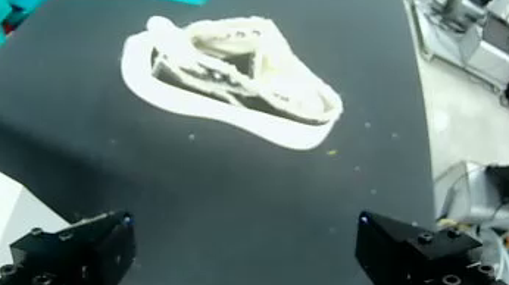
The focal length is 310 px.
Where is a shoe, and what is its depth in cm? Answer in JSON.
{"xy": [230, 71], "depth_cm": 28.4}
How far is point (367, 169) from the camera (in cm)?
35.1
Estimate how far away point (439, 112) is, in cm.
146.8
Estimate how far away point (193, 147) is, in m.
0.339
